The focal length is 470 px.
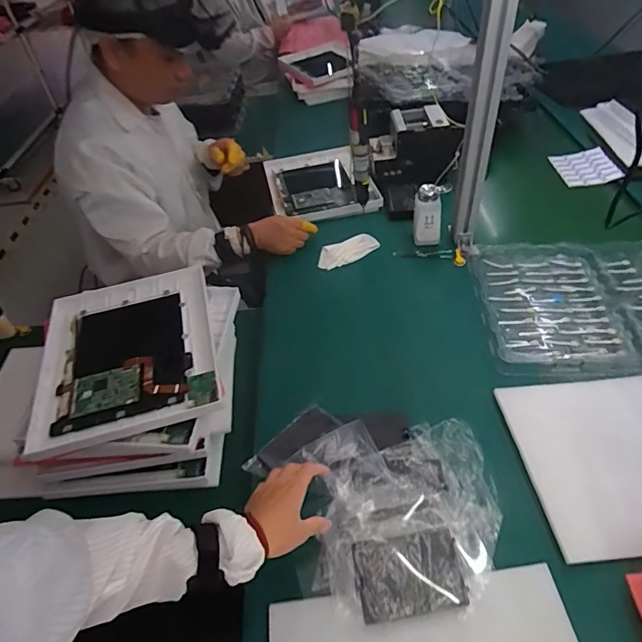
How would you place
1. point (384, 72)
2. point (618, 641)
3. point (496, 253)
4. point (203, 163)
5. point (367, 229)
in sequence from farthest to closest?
point (384, 72) → point (203, 163) → point (367, 229) → point (496, 253) → point (618, 641)

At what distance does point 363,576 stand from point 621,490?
347 mm

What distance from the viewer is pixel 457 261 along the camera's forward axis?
0.92 metres

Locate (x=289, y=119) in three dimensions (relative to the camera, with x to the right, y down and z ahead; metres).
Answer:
(-0.110, -0.712, 1.649)

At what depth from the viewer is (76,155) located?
0.87 meters

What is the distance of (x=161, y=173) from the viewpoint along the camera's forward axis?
1013 millimetres

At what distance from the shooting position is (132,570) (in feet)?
1.30

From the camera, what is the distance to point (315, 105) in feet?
5.29

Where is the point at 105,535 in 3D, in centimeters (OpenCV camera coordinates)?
(-18.8, 18.7, 40.6)

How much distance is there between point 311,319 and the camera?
2.937 feet

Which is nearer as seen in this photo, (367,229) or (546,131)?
(367,229)

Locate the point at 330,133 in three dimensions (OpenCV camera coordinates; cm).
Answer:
(3.2, -67.0, 166.3)

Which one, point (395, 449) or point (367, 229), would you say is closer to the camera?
point (395, 449)

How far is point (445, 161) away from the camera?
1.09 meters

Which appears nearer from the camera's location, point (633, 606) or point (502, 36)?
point (633, 606)

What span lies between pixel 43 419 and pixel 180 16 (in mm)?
718

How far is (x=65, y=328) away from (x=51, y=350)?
42 millimetres

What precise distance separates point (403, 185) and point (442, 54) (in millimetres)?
600

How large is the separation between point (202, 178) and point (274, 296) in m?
0.52

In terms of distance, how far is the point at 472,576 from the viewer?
537 millimetres

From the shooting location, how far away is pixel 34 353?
0.85m

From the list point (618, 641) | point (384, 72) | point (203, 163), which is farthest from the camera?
point (384, 72)

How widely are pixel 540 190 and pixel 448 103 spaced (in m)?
0.36
